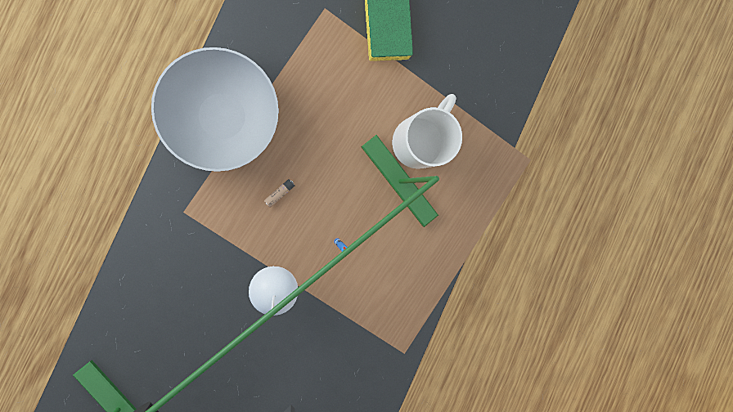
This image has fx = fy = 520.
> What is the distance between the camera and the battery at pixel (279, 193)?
It's roughly 77.7 cm from the lens.
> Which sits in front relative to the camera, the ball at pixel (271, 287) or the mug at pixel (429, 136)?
The ball, it seems.
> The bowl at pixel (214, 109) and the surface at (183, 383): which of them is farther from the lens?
The bowl at pixel (214, 109), it's more distant.
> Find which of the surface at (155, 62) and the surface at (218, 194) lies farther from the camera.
The surface at (155, 62) sits farther back.
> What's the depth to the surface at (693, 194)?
The camera is 166.5 cm from the surface at (693, 194).
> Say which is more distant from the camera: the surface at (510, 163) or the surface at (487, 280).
Probably the surface at (487, 280).
